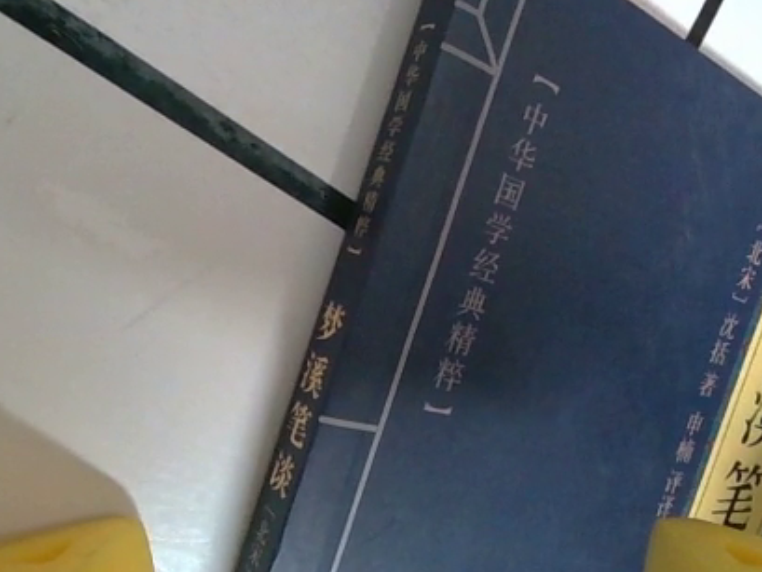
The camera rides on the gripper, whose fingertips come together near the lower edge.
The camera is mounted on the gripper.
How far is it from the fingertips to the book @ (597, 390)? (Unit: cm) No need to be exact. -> ~4 cm.
